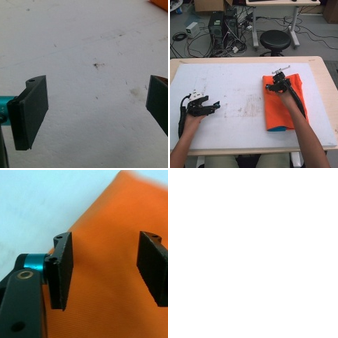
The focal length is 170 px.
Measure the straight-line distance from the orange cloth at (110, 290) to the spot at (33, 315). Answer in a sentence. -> A straight line from the orange cloth at (110, 290) to the spot at (33, 315) would be 85 millimeters long.
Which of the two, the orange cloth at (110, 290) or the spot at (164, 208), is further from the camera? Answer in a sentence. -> In terms of distance to the camera, between the orange cloth at (110, 290) and the spot at (164, 208) the larger belongs to the spot at (164, 208).
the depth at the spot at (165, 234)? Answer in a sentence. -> From the lens, the spot at (165, 234) is about 143 millimeters away.
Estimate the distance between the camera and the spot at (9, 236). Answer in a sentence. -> From the lens, the spot at (9, 236) is about 158 millimeters away.
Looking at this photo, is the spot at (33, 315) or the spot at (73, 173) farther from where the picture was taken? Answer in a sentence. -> Out of the spot at (33, 315) and the spot at (73, 173), the one further from the camera is the spot at (73, 173).
